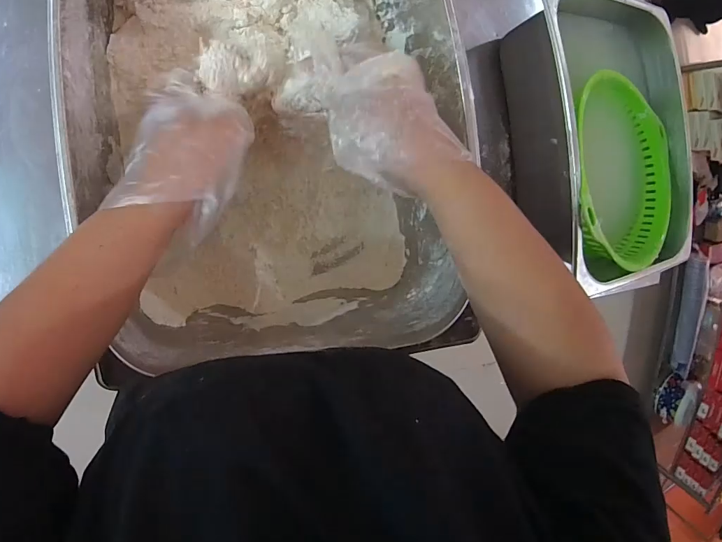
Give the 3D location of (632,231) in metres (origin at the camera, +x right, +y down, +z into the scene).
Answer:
(0.371, -0.040, 0.493)

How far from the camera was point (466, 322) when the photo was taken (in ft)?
1.170

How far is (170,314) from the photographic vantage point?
39.4 cm

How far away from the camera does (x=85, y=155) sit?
27.0 cm

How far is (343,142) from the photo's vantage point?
28.2cm

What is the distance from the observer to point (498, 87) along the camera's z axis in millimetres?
495

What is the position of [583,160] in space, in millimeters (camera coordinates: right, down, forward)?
(227, -100, 379)

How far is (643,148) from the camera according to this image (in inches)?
18.99

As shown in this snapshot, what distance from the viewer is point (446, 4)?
0.301 metres

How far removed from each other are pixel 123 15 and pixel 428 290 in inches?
16.09

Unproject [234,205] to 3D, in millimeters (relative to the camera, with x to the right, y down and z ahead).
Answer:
(-124, -65, 411)

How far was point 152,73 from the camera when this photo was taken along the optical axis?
0.333m

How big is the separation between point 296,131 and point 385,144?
0.331ft

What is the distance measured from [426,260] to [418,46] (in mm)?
204

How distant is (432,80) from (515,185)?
21.8cm

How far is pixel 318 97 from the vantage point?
1.015 ft

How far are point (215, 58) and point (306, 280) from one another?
0.250 meters
